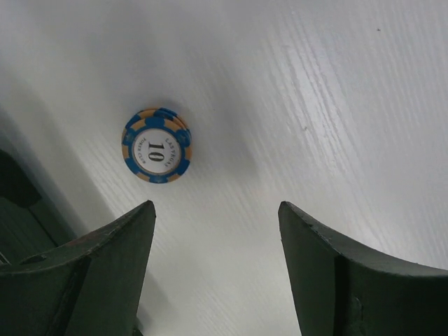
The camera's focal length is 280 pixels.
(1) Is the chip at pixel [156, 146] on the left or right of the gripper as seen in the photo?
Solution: I'd say left.
